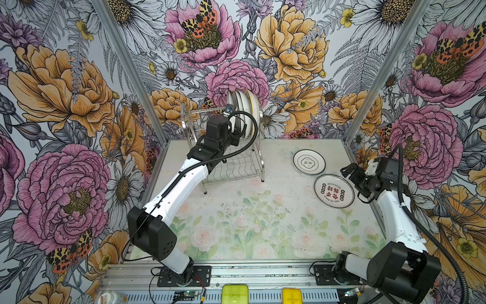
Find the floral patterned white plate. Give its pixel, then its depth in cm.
(330, 189), 100.8 cm
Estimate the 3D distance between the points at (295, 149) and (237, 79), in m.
0.537
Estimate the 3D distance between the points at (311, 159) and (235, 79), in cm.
60.6
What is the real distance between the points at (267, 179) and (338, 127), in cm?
58.1
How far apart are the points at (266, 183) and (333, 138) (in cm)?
59.3
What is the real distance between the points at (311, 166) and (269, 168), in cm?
23.7
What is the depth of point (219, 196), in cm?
98.5
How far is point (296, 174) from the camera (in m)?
1.066
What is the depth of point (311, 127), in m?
1.210
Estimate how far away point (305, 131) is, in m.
1.246
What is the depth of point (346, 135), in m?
1.254
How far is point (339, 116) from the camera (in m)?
1.154
